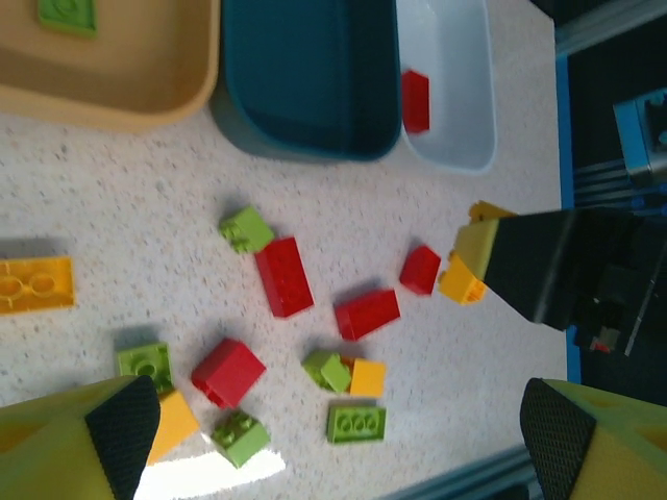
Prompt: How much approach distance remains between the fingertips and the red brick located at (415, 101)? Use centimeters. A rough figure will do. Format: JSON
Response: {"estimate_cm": 41}

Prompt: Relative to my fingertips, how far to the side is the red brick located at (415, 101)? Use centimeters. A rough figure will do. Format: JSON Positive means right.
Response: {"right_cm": 8}

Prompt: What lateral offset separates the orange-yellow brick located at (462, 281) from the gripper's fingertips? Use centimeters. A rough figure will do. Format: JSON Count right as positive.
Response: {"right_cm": 8}

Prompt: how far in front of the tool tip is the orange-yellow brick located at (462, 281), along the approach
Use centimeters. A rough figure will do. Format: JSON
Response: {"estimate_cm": 15}

